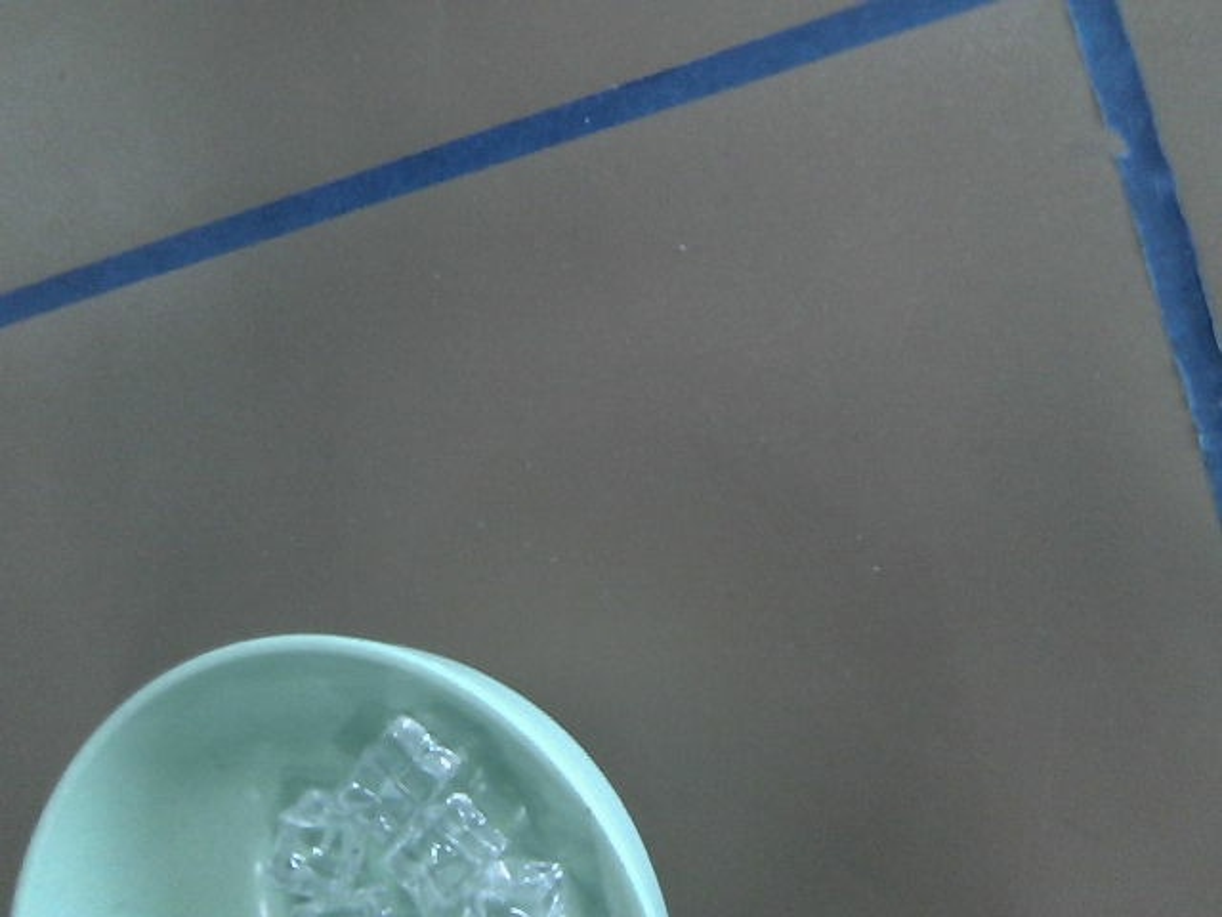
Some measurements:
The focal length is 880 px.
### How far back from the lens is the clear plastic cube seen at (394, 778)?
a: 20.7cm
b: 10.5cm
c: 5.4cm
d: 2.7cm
a

